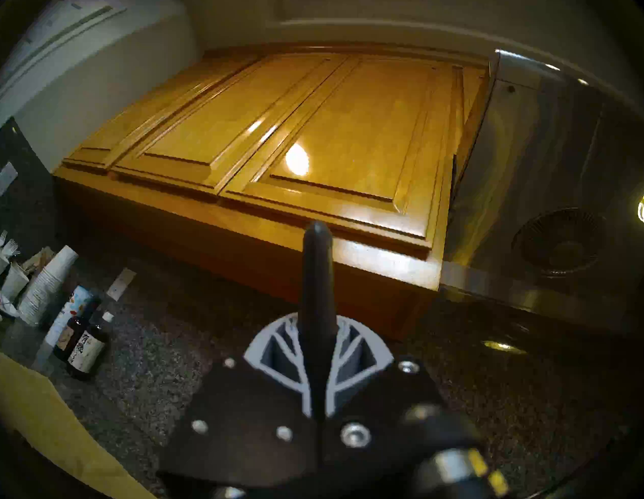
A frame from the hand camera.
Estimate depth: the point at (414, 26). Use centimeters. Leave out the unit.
83.1
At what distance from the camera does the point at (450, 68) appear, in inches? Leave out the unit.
31.7
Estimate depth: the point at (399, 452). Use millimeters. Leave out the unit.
48
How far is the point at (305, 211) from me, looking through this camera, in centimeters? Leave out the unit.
44.1
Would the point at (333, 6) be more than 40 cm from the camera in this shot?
yes
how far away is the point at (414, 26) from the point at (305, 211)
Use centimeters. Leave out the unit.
99.7
